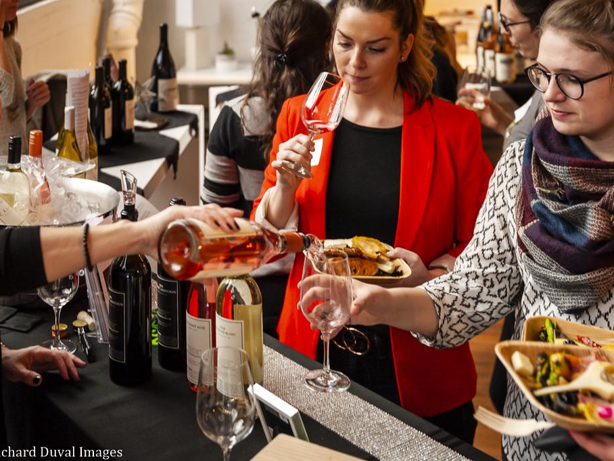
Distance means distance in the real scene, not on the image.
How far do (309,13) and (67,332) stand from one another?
1292 millimetres

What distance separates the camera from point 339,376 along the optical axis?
1529 mm

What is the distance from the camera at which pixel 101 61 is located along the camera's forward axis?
3202 millimetres

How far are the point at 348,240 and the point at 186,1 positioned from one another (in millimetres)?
4315

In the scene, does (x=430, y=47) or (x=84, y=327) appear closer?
(x=84, y=327)

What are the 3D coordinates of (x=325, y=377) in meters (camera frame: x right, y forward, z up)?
(0.04, 1.52, -0.30)

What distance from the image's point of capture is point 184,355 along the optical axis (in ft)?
5.04

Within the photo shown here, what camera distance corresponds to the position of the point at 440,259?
1.96 meters

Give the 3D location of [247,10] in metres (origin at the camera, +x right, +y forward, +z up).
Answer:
(-0.47, 6.02, 1.74)

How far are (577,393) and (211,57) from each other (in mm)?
5412

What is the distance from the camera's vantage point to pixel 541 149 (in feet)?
4.86

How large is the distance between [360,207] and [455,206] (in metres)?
0.26

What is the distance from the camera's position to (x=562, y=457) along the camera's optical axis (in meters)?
1.42

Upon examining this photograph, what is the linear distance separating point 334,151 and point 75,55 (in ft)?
12.7

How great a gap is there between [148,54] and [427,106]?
14.6 ft

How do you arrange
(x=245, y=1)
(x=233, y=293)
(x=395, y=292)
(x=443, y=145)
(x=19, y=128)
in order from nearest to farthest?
(x=233, y=293), (x=395, y=292), (x=443, y=145), (x=19, y=128), (x=245, y=1)

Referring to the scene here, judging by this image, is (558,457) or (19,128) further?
(19,128)

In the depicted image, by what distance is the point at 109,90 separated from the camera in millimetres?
3358

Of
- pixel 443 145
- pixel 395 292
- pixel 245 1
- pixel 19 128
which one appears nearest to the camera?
pixel 395 292

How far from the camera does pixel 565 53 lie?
4.61ft

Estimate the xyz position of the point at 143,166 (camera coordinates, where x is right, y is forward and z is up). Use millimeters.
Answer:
(-660, 3077, 260)

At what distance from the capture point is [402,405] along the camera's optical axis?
1.91 meters

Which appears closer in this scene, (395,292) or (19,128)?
(395,292)
